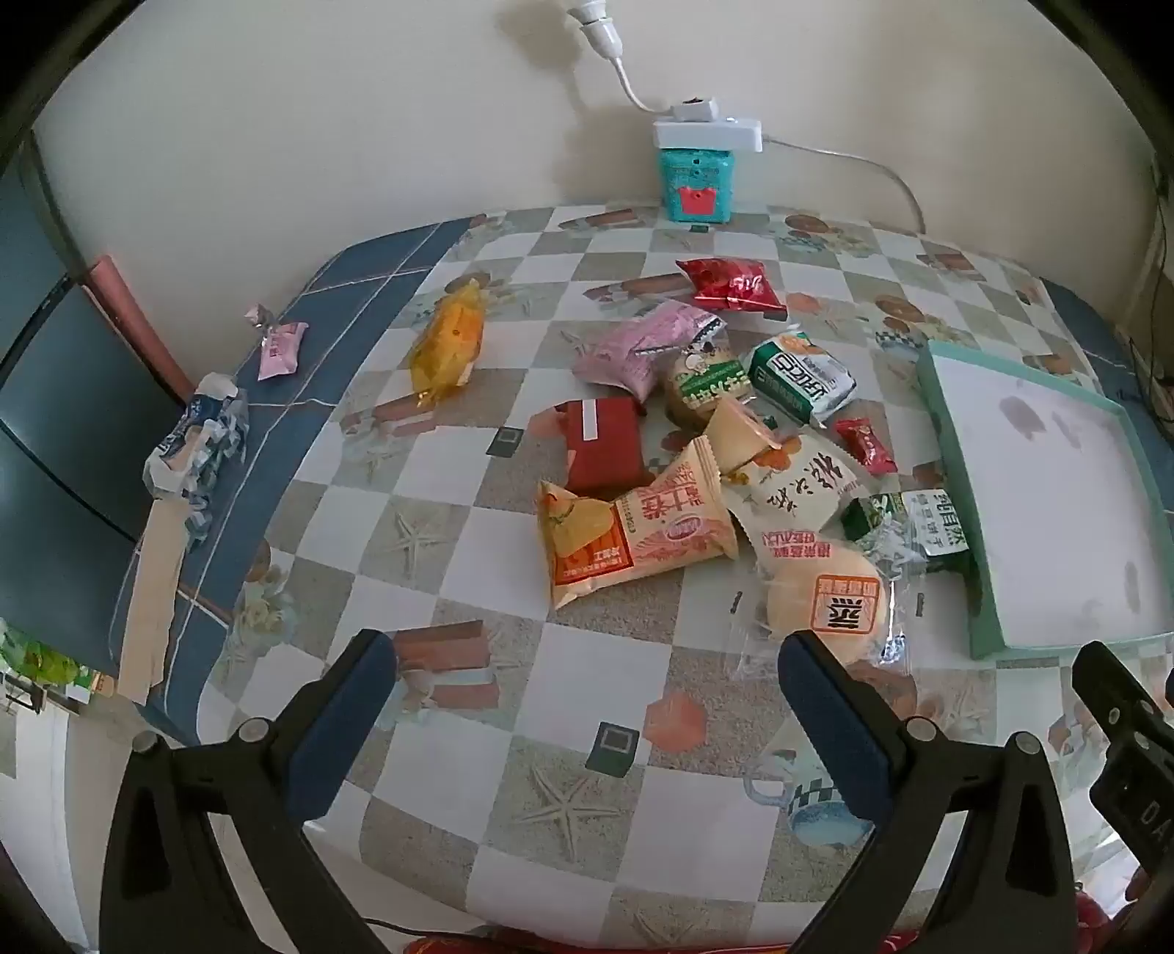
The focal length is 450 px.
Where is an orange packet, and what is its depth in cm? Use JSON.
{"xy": [666, 525], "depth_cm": 21.0}
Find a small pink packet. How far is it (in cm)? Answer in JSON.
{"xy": [279, 346], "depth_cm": 39.5}
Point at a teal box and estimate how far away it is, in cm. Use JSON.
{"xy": [698, 177], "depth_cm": 37.0}
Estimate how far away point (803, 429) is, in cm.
25.2
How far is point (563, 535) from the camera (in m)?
0.218
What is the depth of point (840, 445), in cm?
25.2
